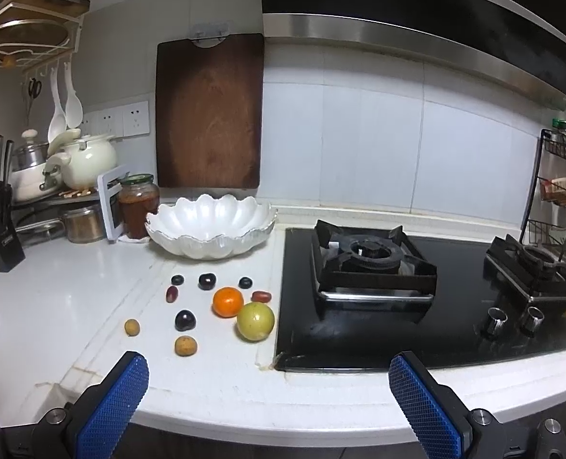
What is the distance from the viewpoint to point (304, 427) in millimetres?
244

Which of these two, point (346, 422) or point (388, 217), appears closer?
point (346, 422)

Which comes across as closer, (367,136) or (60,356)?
(60,356)

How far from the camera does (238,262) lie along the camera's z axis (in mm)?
560

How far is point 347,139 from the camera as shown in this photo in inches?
27.62

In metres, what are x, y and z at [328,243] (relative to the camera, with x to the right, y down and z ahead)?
(0.093, 0.028, 0.599)

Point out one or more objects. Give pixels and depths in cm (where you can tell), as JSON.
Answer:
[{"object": "yellow-green fruit", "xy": [255, 321], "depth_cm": 34.4}, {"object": "empty white scalloped bowl", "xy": [212, 228]}, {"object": "black gas hob", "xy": [423, 290], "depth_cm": 44.2}]

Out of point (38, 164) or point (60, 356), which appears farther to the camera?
point (38, 164)

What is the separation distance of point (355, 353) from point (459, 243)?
0.537m

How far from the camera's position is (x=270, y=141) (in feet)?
2.336

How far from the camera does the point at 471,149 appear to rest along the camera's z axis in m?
0.682

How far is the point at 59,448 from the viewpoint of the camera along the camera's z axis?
4.1 centimetres

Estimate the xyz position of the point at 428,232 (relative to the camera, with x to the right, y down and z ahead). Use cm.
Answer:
(40.5, -0.2, 75.7)

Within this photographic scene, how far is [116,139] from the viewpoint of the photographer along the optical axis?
71.1cm

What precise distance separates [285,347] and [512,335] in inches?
14.74

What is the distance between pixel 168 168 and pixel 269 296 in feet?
1.521

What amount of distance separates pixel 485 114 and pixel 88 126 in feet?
3.649

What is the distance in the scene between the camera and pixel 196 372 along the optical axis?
0.303 meters
